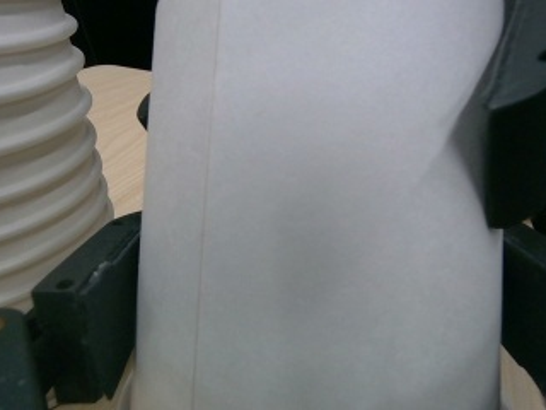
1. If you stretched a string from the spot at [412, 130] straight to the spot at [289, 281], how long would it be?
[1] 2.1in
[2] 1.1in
2
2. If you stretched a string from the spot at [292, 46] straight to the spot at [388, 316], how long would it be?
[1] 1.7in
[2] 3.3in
1
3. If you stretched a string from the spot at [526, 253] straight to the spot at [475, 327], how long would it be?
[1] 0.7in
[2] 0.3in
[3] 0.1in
1
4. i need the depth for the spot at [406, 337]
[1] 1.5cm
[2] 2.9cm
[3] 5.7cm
3
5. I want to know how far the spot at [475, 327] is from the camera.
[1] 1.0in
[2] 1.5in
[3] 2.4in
3
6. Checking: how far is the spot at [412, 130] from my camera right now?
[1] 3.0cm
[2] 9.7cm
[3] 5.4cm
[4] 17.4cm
3
